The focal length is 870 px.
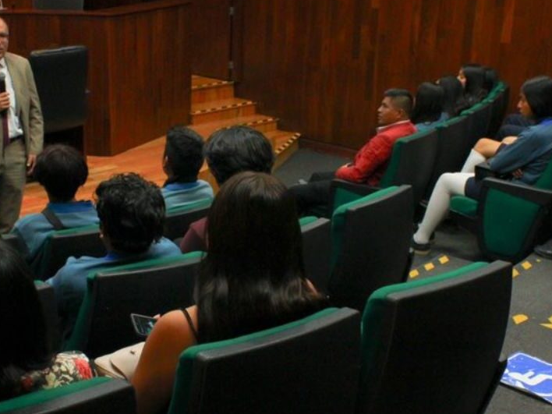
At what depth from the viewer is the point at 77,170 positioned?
9.88 ft

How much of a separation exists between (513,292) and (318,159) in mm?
3677

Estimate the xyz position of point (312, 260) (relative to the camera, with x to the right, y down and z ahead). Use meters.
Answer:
(0.11, 0.16, 2.61)

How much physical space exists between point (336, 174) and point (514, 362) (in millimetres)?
1668

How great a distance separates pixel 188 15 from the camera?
275 inches

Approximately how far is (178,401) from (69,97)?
4.37 m

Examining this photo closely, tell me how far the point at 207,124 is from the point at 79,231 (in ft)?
15.0

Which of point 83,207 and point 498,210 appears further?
point 498,210

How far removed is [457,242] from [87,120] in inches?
117

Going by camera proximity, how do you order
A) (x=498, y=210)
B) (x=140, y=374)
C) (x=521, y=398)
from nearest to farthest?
(x=140, y=374) < (x=521, y=398) < (x=498, y=210)

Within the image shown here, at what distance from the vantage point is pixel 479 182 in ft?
14.2

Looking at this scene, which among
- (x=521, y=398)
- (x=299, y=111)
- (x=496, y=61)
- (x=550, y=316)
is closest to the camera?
(x=521, y=398)

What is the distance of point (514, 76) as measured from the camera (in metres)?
6.21

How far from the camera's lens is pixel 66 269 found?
238 cm

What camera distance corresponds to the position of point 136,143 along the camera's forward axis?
659 cm

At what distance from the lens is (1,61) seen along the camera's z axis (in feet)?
12.7

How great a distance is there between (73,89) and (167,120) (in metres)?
1.39

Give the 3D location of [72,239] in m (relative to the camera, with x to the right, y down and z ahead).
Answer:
(-0.65, 0.10, 2.74)

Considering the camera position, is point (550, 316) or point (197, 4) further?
point (197, 4)

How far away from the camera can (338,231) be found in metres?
2.63

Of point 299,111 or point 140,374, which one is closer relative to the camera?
point 140,374

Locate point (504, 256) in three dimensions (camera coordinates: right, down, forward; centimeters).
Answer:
(107, 23, 417)

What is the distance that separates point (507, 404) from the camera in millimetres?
2686
